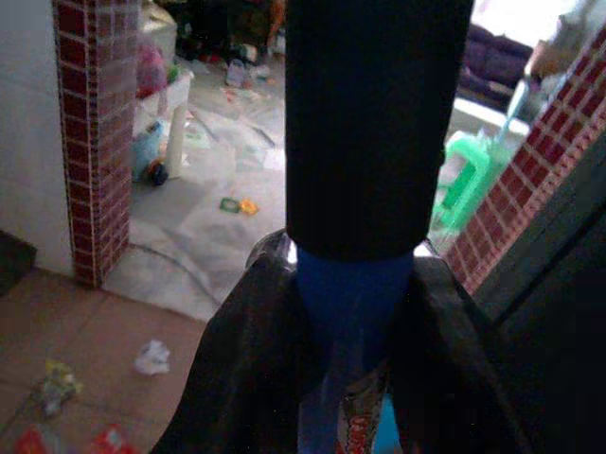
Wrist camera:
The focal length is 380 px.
Is distance camera to the surface at (369,395) smaller than 50 mm?
=> No
How much more distant from the viewpoint is the surface at (17,235) than the surface at (38,26) in mm?
=> 278 mm
is the surface at (151,274) further away than 700 mm from cam
=> Yes
i need the depth for the surface at (68,354)
Give it in mm.
=> 843 mm
distance from camera to the surface at (120,365) in mm?
=> 857 mm
From the camera, how far is the surface at (476,290) in mm?
=> 901 mm
